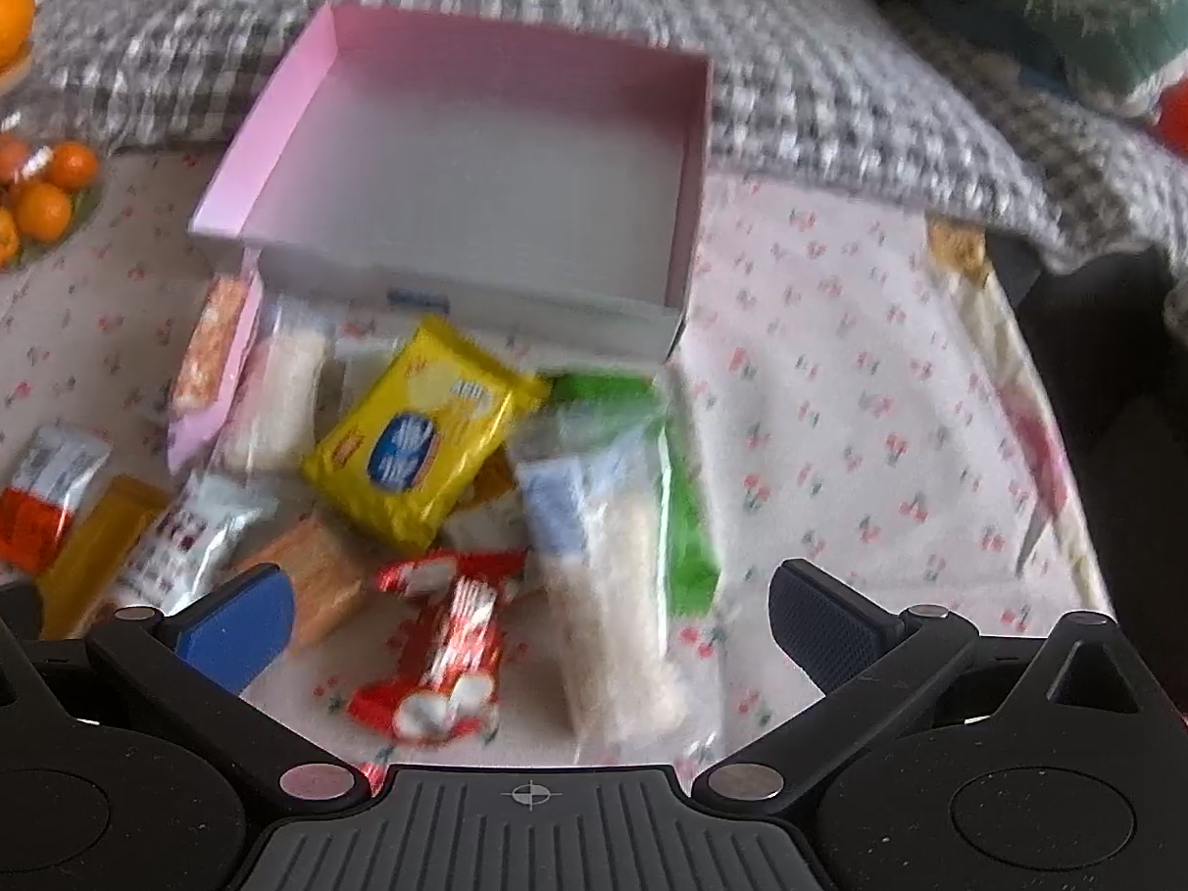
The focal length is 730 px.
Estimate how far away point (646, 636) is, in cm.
22.3
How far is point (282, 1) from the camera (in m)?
0.498
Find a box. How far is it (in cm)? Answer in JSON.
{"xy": [480, 172], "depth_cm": 41.3}
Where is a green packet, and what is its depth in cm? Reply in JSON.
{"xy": [692, 565], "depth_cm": 25.2}
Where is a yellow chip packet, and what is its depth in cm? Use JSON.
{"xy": [398, 464], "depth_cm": 27.2}
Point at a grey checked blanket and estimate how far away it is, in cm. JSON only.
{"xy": [170, 38], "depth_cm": 46.3}
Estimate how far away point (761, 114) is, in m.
0.462
